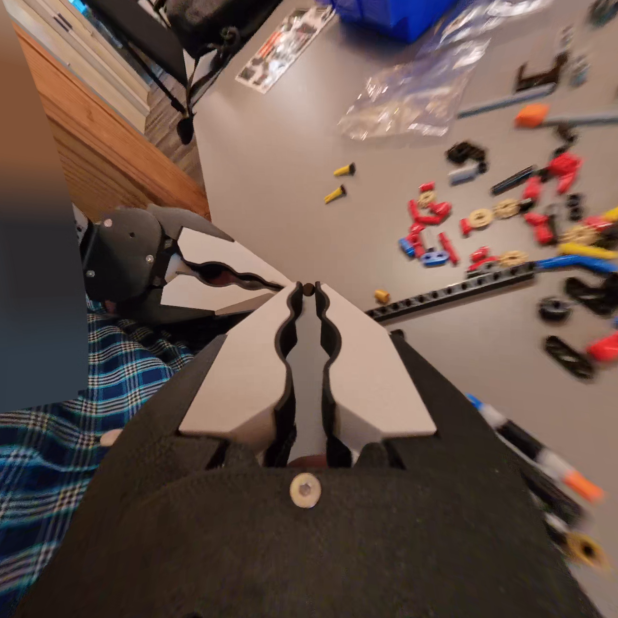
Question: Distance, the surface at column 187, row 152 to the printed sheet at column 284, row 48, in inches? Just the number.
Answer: 107.0

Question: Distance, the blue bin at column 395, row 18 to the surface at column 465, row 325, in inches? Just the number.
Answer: 11.5

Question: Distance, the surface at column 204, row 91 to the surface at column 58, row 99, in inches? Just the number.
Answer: 10.3

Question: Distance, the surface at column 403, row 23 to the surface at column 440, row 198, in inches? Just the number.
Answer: 8.3

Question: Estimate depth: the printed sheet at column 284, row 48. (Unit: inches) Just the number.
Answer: 16.7

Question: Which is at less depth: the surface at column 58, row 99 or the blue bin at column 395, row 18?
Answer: blue bin at column 395, row 18

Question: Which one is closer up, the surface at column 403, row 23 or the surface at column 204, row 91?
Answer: surface at column 403, row 23

